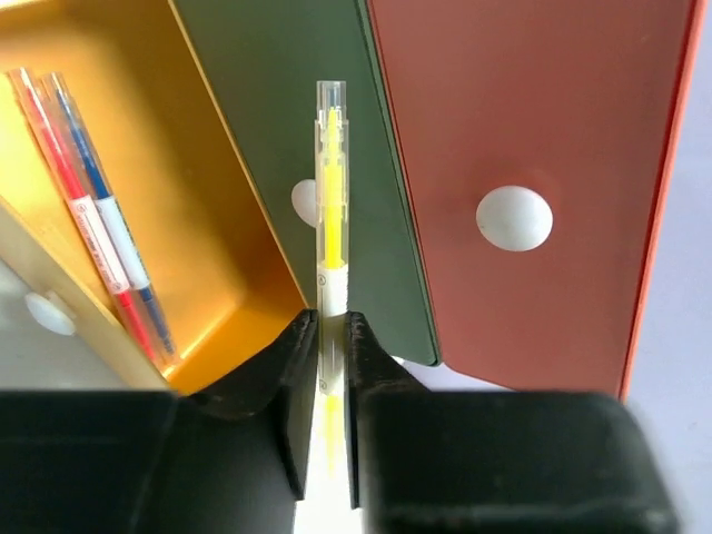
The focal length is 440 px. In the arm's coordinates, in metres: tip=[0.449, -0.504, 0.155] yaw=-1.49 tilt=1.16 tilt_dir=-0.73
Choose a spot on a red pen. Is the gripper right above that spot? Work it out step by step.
Red pen: at (46, 128)
Where the gripper would land: (331, 320)
Offset right in the image ≈ -0.023 m
Offset up in the image ≈ 0.069 m
Image right, in the arm's axes = (cos(yaw), sin(yaw)) = (cos(-1.49), sin(-1.49)) = (0.081, -0.997)
Image up, in the arm's axes = (-sin(yaw), cos(yaw)) = (0.997, 0.081)
Move = offset right × image right + offset up × image up = -0.023 × (0.081, -0.997) + 0.069 × (0.997, 0.081) = (0.067, 0.029) m
Goal = tip + move = (0.449, -0.504) + (0.067, 0.029) = (0.516, -0.475) m
Distance to move = √(0.067² + 0.029²) = 0.073 m
Lined up (within 0.02 m)? 0.073 ≥ 0.02, so no
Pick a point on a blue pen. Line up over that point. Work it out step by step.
Blue pen: at (105, 199)
Where the gripper would land: (331, 320)
Offset right in the image ≈ -0.004 m
Offset up in the image ≈ 0.038 m
Image right, in the arm's axes = (cos(yaw), sin(yaw)) = (cos(-1.49), sin(-1.49)) = (0.081, -0.997)
Image up, in the arm's axes = (-sin(yaw), cos(yaw)) = (0.997, 0.081)
Move = offset right × image right + offset up × image up = -0.004 × (0.081, -0.997) + 0.038 × (0.997, 0.081) = (0.038, 0.007) m
Goal = tip + move = (0.449, -0.504) + (0.038, 0.007) = (0.487, -0.497) m
Distance to move = √(0.038² + 0.007²) = 0.039 m
Lined up before the move (within 0.02 m)? 0.039 ≥ 0.02, so no
